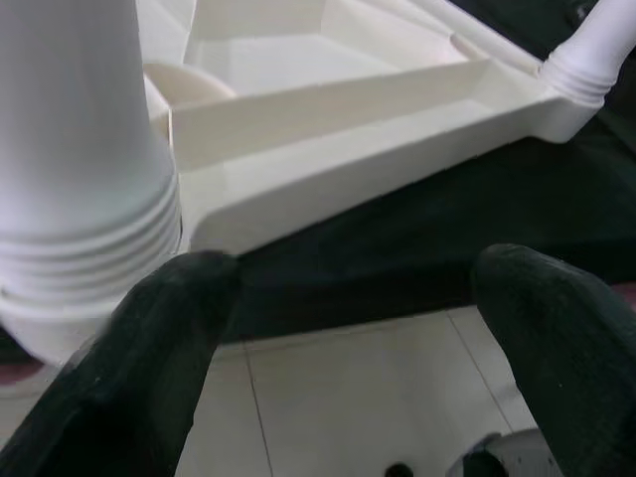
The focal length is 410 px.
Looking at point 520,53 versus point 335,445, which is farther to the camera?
point 335,445

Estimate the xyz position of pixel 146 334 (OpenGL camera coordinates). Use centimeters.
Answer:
(-2.7, -1.5, -6.3)

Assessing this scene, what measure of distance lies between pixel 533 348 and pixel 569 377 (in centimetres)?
1.1

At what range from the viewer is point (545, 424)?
7.6cm

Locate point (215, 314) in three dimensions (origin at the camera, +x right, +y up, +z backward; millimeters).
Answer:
(-23, -16, -87)

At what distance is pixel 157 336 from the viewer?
64mm

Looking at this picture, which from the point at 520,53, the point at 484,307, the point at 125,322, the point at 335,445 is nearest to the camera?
the point at 125,322

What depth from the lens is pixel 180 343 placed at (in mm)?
69

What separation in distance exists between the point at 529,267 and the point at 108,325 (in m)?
0.08

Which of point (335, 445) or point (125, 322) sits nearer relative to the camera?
point (125, 322)

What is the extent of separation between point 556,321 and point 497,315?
0.066 ft

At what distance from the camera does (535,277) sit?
0.08 m

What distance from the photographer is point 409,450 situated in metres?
0.82

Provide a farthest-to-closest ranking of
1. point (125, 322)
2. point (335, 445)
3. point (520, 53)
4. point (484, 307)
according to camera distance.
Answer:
point (335, 445), point (520, 53), point (484, 307), point (125, 322)

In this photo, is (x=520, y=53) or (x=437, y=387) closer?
(x=520, y=53)

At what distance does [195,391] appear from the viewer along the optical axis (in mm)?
78

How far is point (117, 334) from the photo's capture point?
2.45 inches

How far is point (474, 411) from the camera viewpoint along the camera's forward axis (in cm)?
86.2

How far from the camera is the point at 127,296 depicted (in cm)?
7.4

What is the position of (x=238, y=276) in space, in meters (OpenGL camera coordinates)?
(-0.020, -0.010, -0.101)

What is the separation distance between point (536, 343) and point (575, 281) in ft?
0.04

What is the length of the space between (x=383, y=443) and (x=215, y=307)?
858 mm

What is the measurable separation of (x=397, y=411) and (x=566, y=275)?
86.1cm
